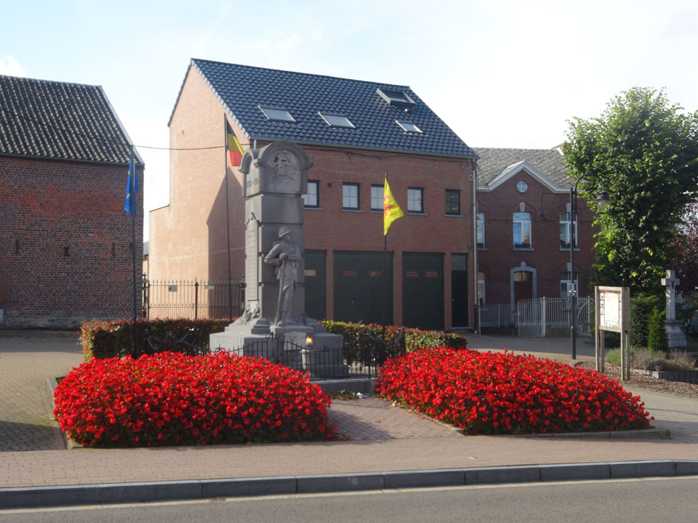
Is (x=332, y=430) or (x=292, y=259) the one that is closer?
(x=332, y=430)

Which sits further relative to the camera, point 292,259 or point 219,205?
point 219,205

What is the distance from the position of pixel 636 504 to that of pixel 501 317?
24.3 metres

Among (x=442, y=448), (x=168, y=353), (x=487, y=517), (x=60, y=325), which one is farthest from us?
(x=60, y=325)

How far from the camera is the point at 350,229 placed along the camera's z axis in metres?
27.5

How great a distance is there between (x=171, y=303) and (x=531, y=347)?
1629 cm

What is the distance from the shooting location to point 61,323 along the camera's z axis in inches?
1011

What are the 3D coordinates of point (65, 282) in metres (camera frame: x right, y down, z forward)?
(-9.90, 0.75, 25.78)

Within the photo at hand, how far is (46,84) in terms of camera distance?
94.9ft

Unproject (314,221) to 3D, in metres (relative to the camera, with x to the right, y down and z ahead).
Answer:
(-1.25, -1.45, 26.86)

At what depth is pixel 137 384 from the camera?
30.2 ft

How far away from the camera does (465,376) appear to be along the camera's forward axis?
10.8 meters

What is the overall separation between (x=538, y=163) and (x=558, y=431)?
29027mm

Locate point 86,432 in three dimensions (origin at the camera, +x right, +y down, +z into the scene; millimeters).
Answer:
(-3060, 1994, 8633)

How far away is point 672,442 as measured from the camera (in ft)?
33.1

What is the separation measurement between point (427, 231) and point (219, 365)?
62.5ft

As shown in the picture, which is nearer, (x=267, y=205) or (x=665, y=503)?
(x=665, y=503)

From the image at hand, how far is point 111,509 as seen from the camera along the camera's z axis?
6332 millimetres

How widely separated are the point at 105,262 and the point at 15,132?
5525 millimetres

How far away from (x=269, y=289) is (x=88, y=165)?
1500 centimetres

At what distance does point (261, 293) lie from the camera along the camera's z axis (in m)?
13.9

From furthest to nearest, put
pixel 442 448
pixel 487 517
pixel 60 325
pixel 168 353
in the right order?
pixel 60 325, pixel 168 353, pixel 442 448, pixel 487 517

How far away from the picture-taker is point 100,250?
86.3 ft
